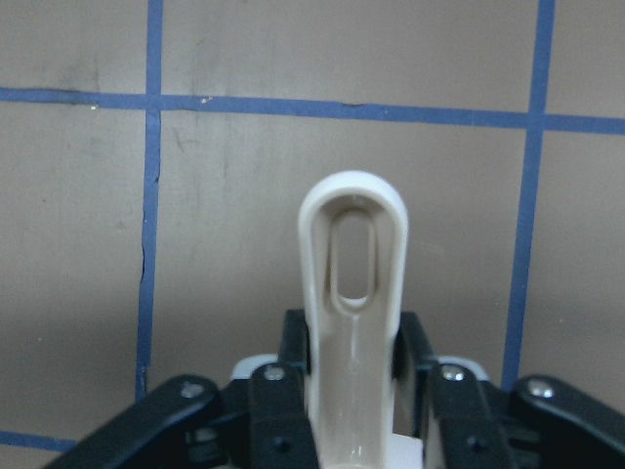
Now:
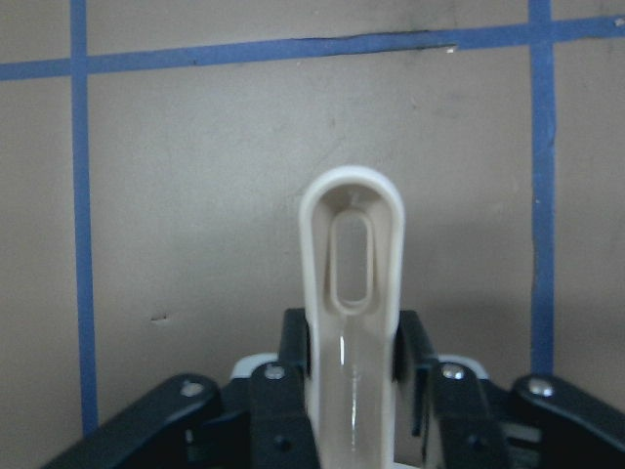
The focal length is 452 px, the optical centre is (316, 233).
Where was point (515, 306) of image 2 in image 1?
[126, 293]
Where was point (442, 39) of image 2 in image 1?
[89, 99]
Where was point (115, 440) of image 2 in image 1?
on the gripper
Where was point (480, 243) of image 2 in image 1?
[106, 248]
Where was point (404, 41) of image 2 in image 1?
[63, 97]
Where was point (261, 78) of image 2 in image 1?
out of view
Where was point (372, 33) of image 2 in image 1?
[42, 88]
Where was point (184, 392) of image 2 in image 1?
on the gripper
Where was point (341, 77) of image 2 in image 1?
[19, 119]
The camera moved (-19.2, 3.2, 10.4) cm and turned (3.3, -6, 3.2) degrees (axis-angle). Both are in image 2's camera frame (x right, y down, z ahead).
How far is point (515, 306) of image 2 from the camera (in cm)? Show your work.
Match in image 1: (126, 293)
Lens distortion: small
Corrected for the turn = (126, 293) rotated by (-3.3, 6, -3.2) degrees = (182, 326)
Shift in x = 182 − 515 = -333 px
Pixels from centre = 182 − 316 = -134 px
Depth = (focal length × move right − pixels from centre × move ahead) / shift = (452 × (-19.2) − (-134) × 10.4) / (-333) = (-8678.4 − (-1393.6)) / (-333) = -7284.8 / (-333) = 21.9 cm
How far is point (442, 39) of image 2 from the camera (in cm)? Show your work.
Match in image 1: (89, 99)
Lens distortion: small
Corrected for the turn = (89, 99) rotated by (-3.3, 6, -3.2) degrees = (142, 143)
Shift in x = 142 − 442 = -300 px
Pixels from centre = 142 − 316 = -174 px
Depth = (focal length × move right − pixels from centre × move ahead) / shift = (452 × (-19.2) − (-174) × 10.4) / (-300) = (-8678.4 − (-1809.6)) / (-300) = -6868.8 / (-300) = 22.9 cm
